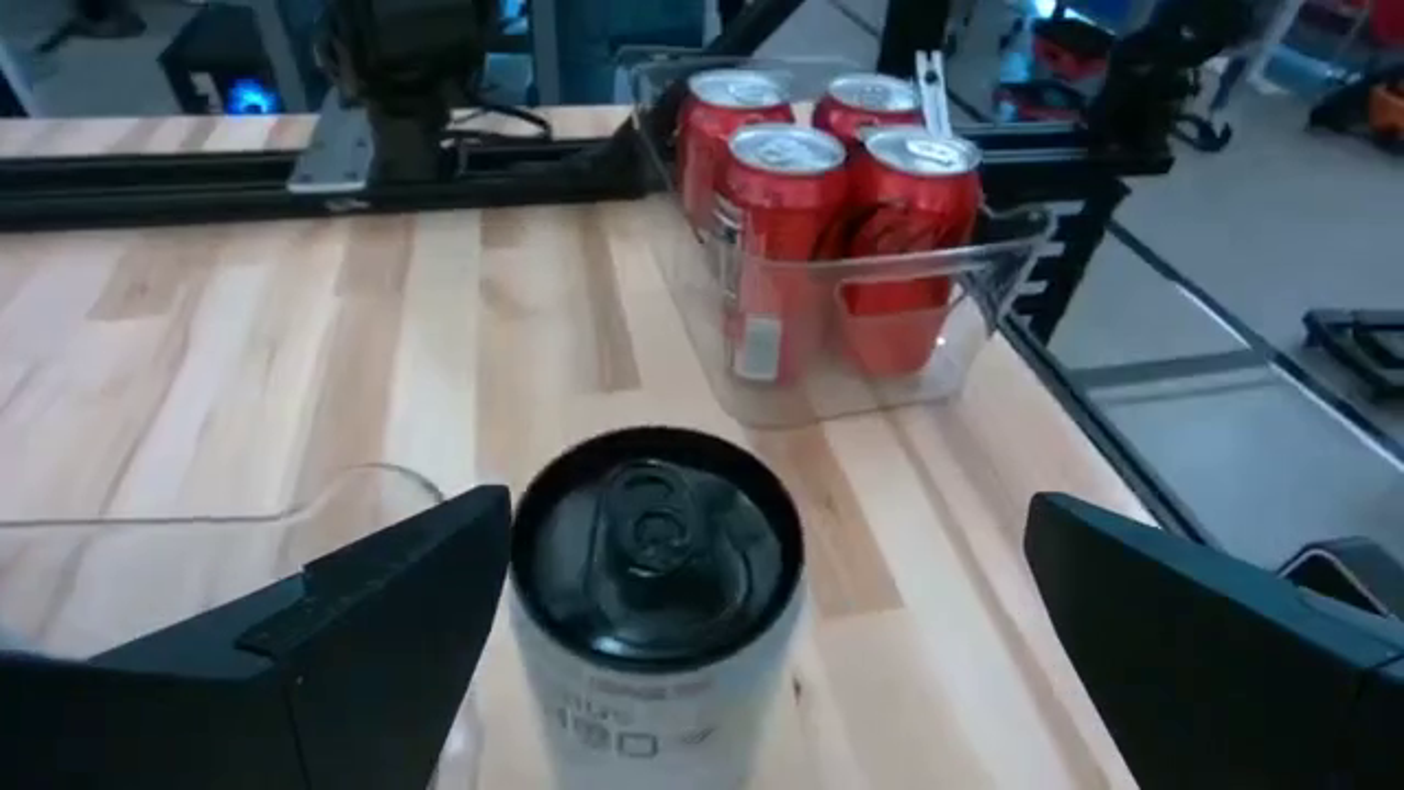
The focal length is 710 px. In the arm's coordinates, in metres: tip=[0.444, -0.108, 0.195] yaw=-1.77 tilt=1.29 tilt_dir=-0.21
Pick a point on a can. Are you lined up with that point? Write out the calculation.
Can: at (654, 582)
Spot straight below the gripper: (763, 622)
Gap right in the picture ≈ -0.019 m
Gap up in the picture ≈ 0.005 m
Picture right, in the arm's axes = (cos(yaw), sin(yaw)) = (cos(-1.77), sin(-1.77)) = (-0.198, -0.980)
Picture up, in the arm's axes = (-sin(yaw), cos(yaw)) = (0.980, -0.198)
Move = gap right × picture right + gap up × picture up = -0.019 × (-0.198, -0.980) + 0.005 × (0.980, -0.198) = (0.009, 0.018) m
Target = tip + move = (0.444, -0.108) + (0.009, 0.018) = (0.453, -0.090) m
Length of the move = √(0.009² + 0.018²) = 0.02012 m
Lined up (within 0.02 m)? 0.02012 ≥ 0.02, so no
